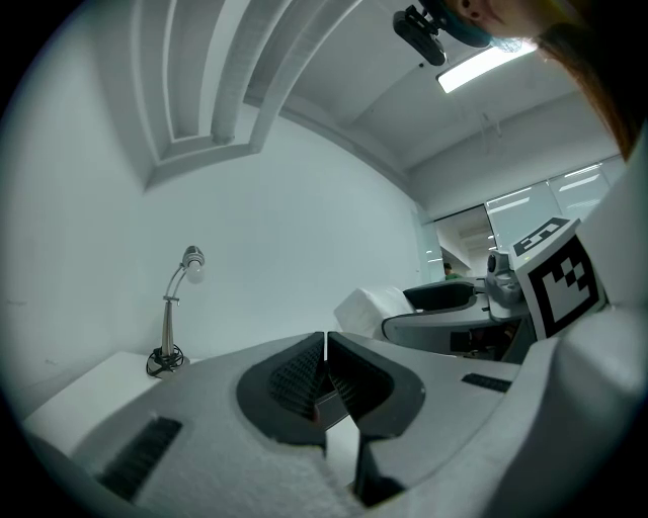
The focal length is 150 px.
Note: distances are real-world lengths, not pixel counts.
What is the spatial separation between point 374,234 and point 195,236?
121.9 cm

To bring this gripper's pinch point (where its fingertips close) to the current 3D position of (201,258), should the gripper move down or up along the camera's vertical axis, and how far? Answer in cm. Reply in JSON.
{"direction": "up", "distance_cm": 5.2}

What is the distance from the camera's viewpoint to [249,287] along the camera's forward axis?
647 millimetres

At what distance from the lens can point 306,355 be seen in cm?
7.9

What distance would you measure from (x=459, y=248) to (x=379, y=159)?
4.20m

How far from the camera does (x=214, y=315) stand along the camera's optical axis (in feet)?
1.76

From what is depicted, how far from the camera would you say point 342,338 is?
3.74 inches

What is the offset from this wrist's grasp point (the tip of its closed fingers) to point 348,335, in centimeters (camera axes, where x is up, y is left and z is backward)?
(-0.1, -0.9, 1.1)

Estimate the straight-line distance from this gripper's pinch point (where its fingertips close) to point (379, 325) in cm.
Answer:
5.3

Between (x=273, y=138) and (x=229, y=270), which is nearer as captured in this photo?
(x=229, y=270)

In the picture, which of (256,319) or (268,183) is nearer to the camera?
(256,319)

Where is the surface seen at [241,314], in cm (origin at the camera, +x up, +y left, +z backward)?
(-24.8, 36.6, -60.2)

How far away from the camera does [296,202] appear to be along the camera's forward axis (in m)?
0.89

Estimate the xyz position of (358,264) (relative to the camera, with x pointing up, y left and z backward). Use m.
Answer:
(-0.048, -0.244, -1.073)

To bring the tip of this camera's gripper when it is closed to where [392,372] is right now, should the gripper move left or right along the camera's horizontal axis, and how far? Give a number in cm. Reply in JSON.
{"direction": "right", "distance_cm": 2.1}

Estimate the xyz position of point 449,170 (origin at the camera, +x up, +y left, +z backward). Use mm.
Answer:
(1582, -2239, -2080)

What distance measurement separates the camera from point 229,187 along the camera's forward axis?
677mm

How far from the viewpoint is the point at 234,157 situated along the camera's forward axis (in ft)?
2.35

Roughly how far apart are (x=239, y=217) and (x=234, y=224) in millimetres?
46

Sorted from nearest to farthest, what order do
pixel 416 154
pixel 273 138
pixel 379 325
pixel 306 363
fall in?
pixel 306 363
pixel 379 325
pixel 273 138
pixel 416 154

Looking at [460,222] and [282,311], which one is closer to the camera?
[282,311]

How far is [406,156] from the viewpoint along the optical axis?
2.41m

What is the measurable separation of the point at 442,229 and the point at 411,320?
14.059 ft

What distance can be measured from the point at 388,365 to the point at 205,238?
2.548 ft

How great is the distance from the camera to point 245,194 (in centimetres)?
72.0

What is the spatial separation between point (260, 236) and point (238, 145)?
0.62 m

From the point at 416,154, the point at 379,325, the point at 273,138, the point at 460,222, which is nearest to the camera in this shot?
the point at 379,325
